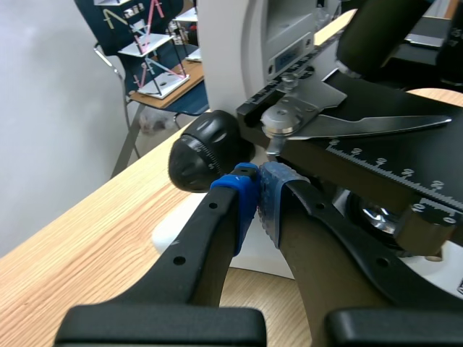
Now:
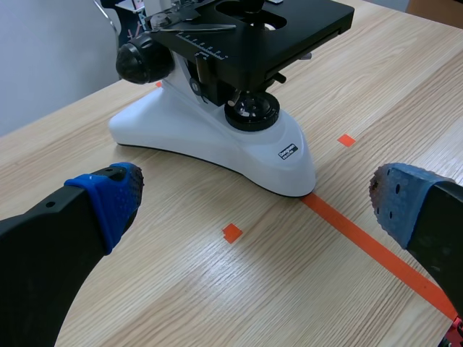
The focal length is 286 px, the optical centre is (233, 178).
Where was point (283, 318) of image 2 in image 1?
out of view
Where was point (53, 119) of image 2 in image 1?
[69, 221]
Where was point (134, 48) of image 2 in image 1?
[197, 143]
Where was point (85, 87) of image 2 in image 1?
[92, 140]
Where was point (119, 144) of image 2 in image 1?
hidden
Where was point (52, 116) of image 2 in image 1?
[67, 215]
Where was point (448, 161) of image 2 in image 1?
out of view
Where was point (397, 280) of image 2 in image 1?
out of view
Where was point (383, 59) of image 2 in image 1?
out of view
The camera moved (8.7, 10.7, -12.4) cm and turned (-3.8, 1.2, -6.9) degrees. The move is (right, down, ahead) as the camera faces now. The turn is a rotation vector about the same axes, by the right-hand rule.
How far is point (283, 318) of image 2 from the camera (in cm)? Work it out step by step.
Match in image 1: out of view, so can't triangulate
Depth: about 26.9 cm
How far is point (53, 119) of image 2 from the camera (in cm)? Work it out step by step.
Match in image 1: (69, 221)
Lens distortion: small
With the camera's turn undone = (69, 221) rotated by (3.8, -1.2, 6.9) degrees = (59, 182)
Shift in y = 182 - 119 = 63 px
Pixels from centre = 182 - 178 = 4 px
Depth = (focal length * move down - pixels from centre * move ahead) / shift = (286 * 10.7 - 4 * (-12.4)) / 63 = (3060.2 - (-49.6)) / 63 = 3109.8 / 63 = 49.4 cm
